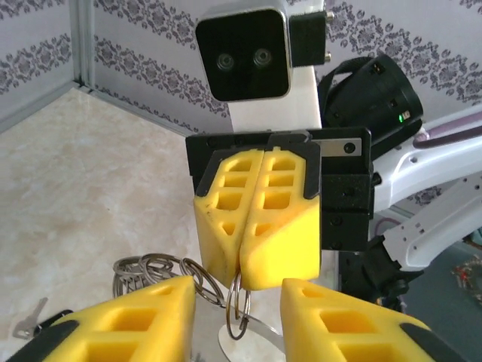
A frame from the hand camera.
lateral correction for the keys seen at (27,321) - left
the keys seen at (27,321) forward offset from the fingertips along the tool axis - 7.5 inches
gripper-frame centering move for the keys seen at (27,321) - left 10.7 inches, down 10.0 inches
